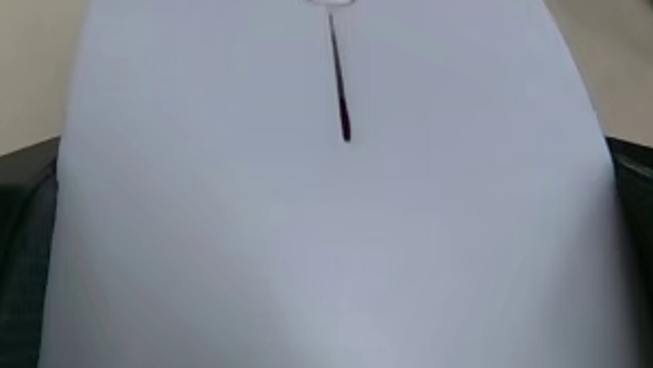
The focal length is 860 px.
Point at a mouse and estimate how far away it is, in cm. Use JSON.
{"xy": [347, 360], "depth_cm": 7.0}
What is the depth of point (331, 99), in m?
0.086
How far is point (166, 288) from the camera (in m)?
0.074
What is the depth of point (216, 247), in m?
0.076
